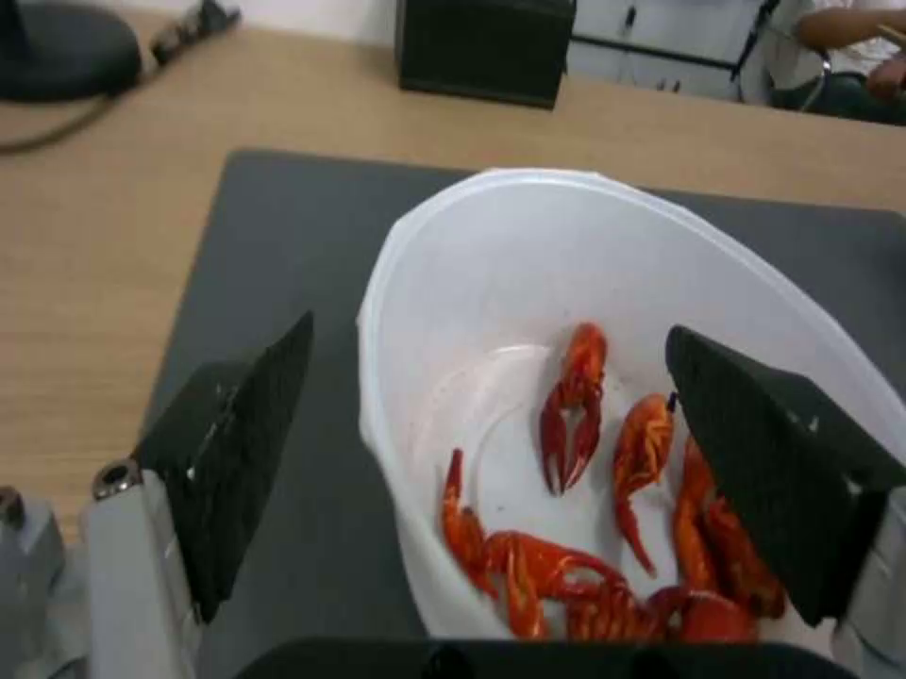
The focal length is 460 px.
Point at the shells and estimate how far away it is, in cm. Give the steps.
Position in the image: (576, 405)
Edges: (544, 406), (600, 410)
Apparent size = sqrt((600 - 544)**2 + (410 - 406)**2) = 56 px
Physical size ~ 3.3 cm
Distance from the camera = focal length * physical size / apparent size = 460 * 3.3 / 56 = 27.1 cm
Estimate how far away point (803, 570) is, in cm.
8.4
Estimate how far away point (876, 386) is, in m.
0.209
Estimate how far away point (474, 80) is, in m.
0.559
